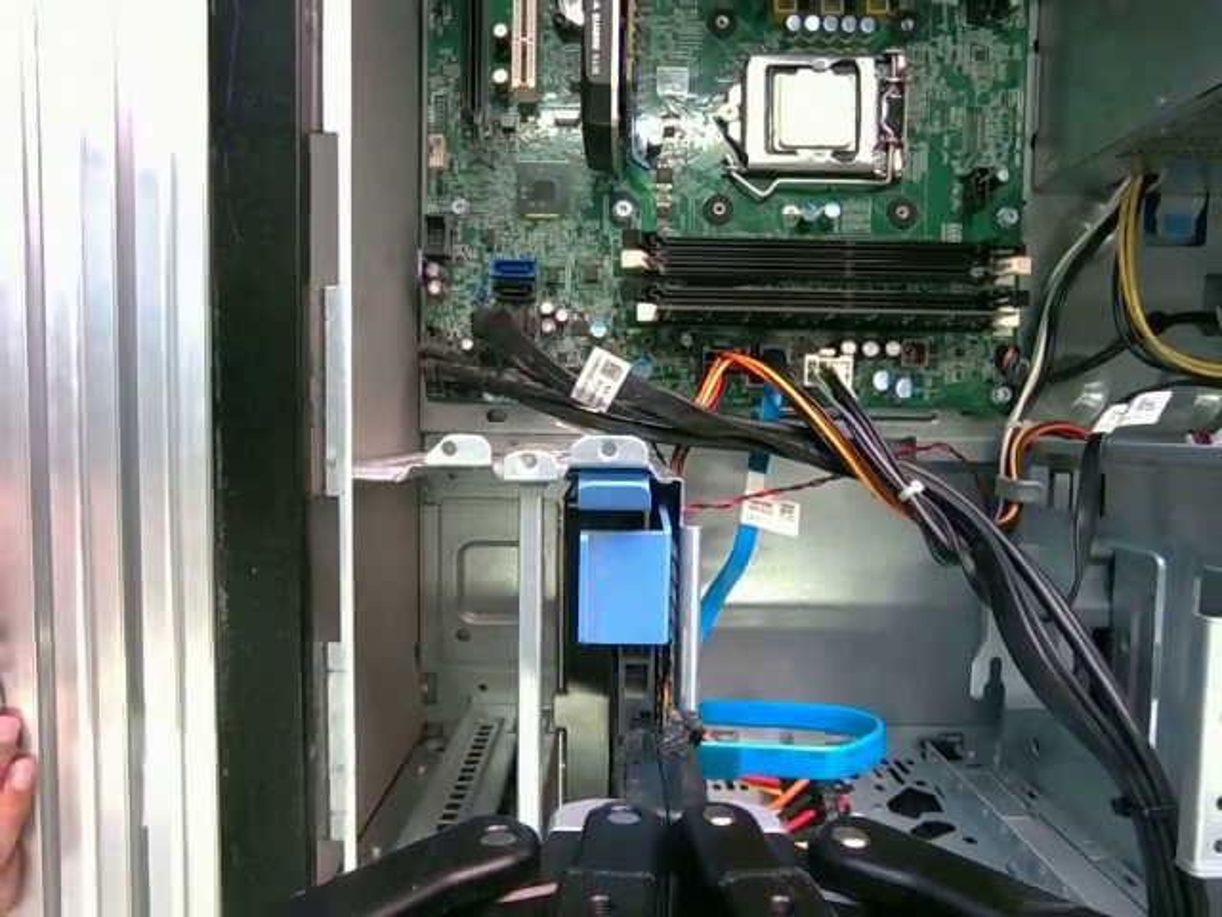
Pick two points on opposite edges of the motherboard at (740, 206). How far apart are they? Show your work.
Real span ≈ 24.1 cm
Edge pixels: (428, 206), (1022, 206)
Span in the image = 1022 - 428 = 594 px
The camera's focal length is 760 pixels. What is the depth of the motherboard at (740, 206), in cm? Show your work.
Distance = focal length * real span / span in the image = 760 * 24.1 / 594 = 30.8 cm
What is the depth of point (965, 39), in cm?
30.2
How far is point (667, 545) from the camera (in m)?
0.173
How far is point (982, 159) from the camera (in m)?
0.305
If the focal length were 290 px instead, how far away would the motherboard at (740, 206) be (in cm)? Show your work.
Distance = focal length * real span / span in the image = 290 * 24.1 / 594 = 11.8 cm
